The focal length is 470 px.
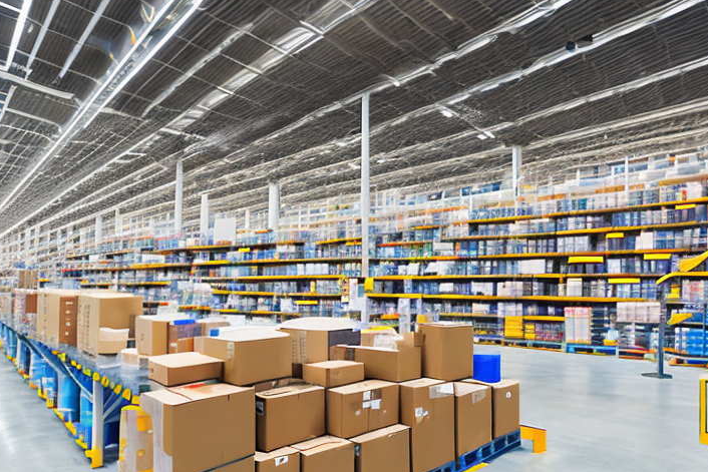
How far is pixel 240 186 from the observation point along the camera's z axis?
56.6ft

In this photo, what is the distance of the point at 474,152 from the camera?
40.7ft

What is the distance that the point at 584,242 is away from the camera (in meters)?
8.23

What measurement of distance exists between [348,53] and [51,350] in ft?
18.3

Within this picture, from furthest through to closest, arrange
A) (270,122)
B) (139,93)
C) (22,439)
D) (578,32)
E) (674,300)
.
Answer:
(270,122)
(139,93)
(578,32)
(674,300)
(22,439)

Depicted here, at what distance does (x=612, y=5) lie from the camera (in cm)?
602

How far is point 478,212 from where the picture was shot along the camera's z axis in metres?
9.37

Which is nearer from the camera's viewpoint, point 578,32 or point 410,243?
point 578,32

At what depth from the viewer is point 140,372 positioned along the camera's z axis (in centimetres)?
293

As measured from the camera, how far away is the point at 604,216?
8.22 m

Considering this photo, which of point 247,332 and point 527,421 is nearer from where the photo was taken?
point 247,332

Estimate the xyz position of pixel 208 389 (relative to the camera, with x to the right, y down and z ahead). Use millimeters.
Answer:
(-694, 730, 2217)

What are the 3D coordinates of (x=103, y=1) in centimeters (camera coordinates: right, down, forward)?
(-318, -298, 599)

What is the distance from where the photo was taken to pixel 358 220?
10318mm

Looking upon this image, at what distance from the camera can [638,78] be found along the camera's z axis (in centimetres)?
794

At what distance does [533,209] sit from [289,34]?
5325 millimetres

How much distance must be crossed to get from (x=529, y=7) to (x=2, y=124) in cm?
1070

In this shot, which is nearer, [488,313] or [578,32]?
[578,32]

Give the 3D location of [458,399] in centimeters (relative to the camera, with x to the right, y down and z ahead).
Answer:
(68, 106, 301)

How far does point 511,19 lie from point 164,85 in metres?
5.78

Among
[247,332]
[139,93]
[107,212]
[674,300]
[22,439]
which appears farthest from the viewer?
[107,212]

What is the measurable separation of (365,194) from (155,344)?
617 cm

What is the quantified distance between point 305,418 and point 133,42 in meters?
6.26
